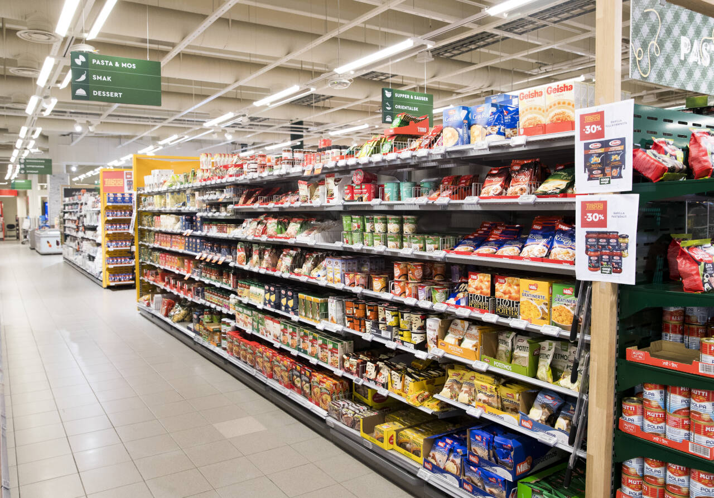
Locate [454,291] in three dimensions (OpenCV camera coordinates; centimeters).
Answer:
(62, 27, 322)

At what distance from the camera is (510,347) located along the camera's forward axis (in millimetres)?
2895

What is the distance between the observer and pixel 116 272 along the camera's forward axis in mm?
12445

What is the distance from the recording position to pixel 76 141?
21.5 m

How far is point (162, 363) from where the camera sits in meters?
6.36

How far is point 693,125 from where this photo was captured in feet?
8.26

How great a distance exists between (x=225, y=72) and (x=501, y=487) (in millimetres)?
11913

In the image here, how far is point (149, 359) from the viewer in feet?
21.4

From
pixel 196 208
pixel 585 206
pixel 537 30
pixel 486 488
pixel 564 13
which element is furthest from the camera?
pixel 537 30

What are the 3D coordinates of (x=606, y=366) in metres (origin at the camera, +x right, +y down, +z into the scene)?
(1.08, 0.51, 2.19)

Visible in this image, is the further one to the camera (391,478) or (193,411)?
(193,411)

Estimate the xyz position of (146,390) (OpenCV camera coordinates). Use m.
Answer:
(-2.24, 1.51, 5.39)

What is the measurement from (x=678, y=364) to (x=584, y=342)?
0.43 meters

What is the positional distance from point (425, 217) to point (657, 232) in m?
1.96

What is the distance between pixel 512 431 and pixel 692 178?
175 centimetres

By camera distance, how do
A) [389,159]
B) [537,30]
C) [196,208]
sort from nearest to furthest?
[389,159] < [196,208] < [537,30]

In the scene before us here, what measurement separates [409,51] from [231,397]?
27.1ft

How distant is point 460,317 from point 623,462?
4.21ft

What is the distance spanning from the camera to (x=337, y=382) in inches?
169

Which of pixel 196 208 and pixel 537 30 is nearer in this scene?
pixel 196 208

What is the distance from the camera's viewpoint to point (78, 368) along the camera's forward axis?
6.16 metres

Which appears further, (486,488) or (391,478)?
(391,478)

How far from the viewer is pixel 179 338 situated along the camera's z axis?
7477 millimetres
